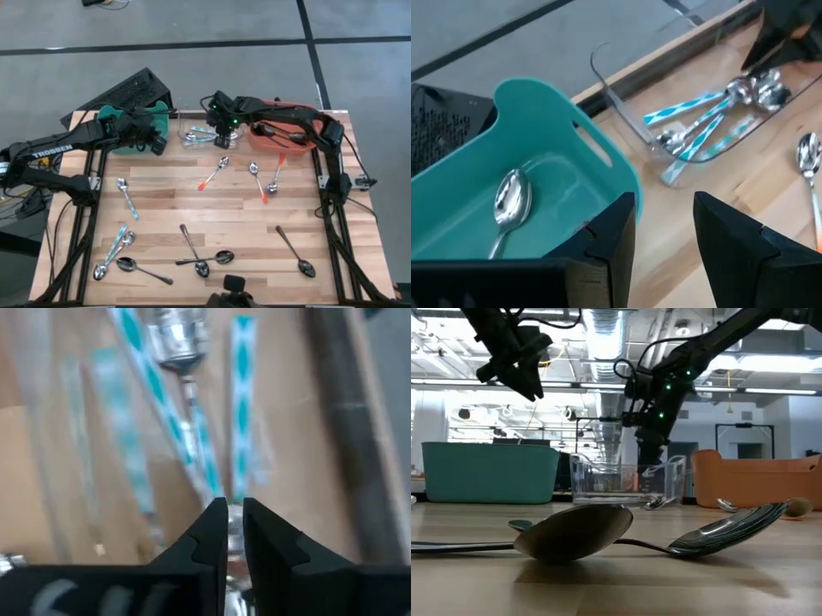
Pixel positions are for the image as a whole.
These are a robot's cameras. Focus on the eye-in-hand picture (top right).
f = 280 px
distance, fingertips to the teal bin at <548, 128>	22.7 cm
